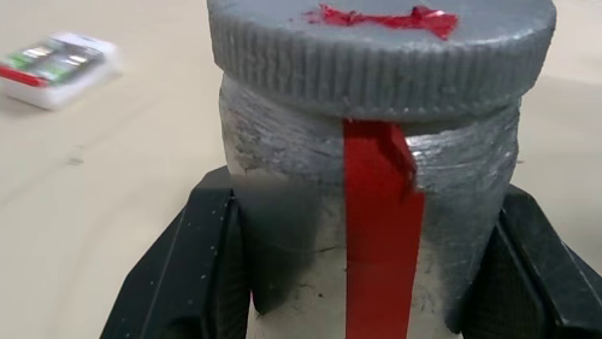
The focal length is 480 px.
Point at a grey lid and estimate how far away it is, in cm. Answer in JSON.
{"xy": [479, 77], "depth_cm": 5.4}
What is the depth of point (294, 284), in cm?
6.8
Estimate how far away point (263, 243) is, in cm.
6.9
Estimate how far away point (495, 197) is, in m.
0.064
